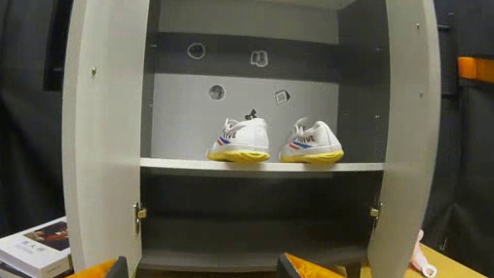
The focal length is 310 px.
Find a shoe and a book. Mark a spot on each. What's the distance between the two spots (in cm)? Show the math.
Shoe: at (241, 145), depth ≈ 46.8 cm
Book: at (33, 251), depth ≈ 50.8 cm
Gap in the image plane ≈ 48.1 cm
Depth gap = 50.8 - 46.8 = 4.0 cm
Total distance = sqrt(gap in the image plane^2 + depth gap^2) = sqrt(48.1^2 + 4.0^2) = 48.3 cm
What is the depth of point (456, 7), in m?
0.907
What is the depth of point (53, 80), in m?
0.273
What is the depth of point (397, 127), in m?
0.466
